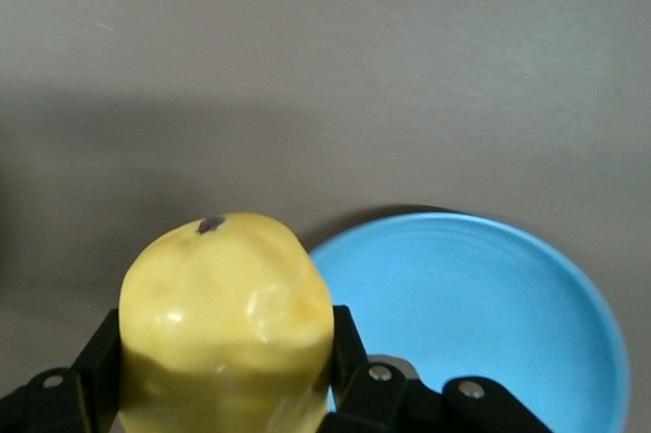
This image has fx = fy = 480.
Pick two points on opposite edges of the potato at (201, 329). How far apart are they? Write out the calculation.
Physical span ≈ 6.0 cm
Edge pixels: (119, 329), (332, 329)
Apparent span = 332 − 119 = 213 px
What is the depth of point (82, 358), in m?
0.125
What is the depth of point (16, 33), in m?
0.279
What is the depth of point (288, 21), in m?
0.263
